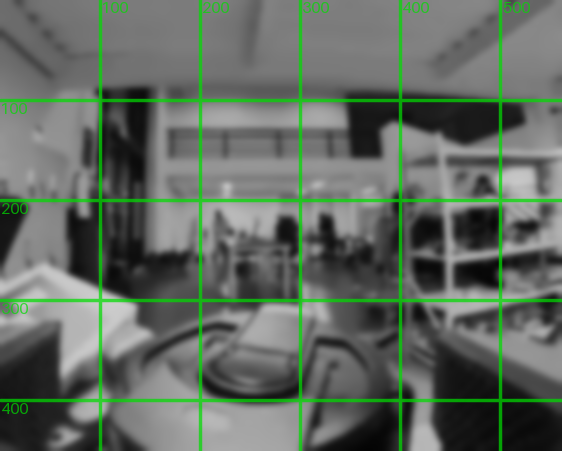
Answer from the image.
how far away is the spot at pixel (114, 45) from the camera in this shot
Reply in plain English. Looking through the camera, the spot at pixel (114, 45) is about 2.29 m away.
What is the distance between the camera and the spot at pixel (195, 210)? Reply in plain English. Looking through the camera, the spot at pixel (195, 210) is about 5.71 m away.
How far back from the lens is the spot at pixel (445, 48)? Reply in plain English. Measured from the camera, the spot at pixel (445, 48) is 2.58 m away.
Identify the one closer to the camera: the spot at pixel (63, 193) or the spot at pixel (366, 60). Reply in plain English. From the camera's viewpoint, the closer of the spot at pixel (63, 193) and the spot at pixel (366, 60) is the spot at pixel (63, 193).
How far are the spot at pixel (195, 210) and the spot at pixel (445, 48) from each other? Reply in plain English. distance from the spot at pixel (195, 210) to the spot at pixel (445, 48) is roughly 4.61 m
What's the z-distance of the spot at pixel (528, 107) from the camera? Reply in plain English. From the viewpoint of this photo, the spot at pixel (528, 107) is 3.35 m away.
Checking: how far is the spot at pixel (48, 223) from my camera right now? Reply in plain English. The camera is separated from the spot at pixel (48, 223) by 1.93 m.
